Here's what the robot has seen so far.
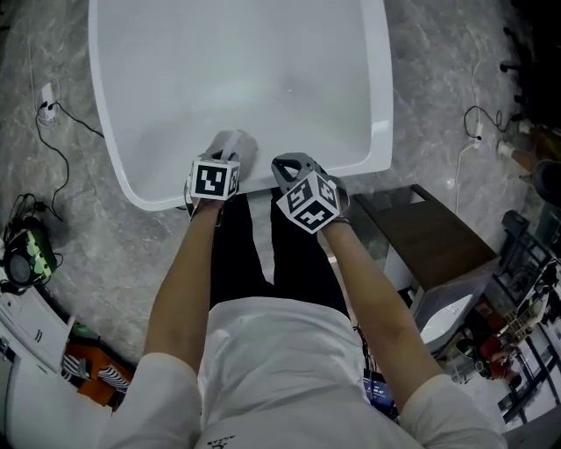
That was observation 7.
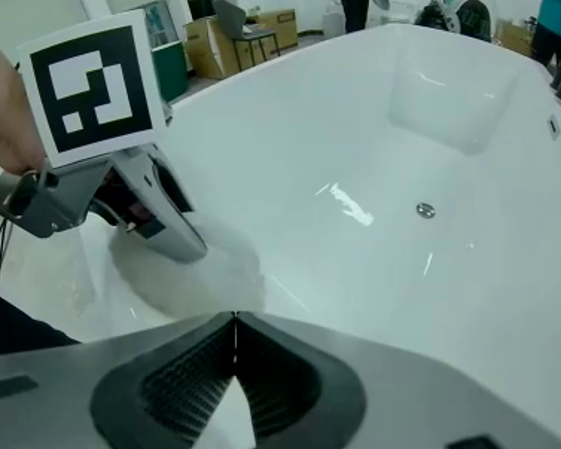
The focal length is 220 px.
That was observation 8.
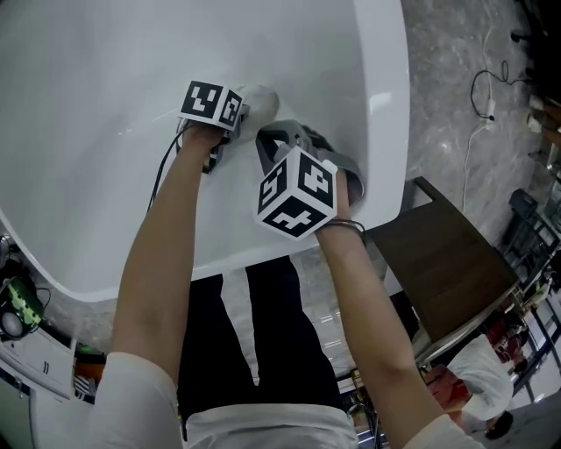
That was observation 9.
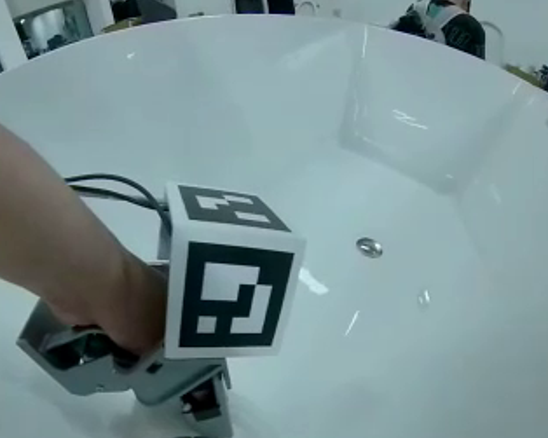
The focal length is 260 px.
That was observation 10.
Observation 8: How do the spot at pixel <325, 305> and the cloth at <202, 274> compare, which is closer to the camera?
The closer one is the cloth at <202, 274>.
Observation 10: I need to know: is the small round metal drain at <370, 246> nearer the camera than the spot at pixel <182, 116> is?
No.
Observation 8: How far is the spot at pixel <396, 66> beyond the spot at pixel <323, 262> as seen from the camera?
Something like 26.0 cm.
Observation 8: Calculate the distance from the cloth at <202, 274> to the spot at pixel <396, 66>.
Around 123.3 cm.
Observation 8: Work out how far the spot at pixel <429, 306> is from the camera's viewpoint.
Depth: 51.0 cm.
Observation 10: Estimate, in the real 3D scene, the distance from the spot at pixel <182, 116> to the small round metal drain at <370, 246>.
Around 51.6 cm.
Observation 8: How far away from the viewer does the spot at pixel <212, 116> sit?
41.3 cm from the camera.
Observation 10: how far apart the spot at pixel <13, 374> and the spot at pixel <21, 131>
~38.4 cm
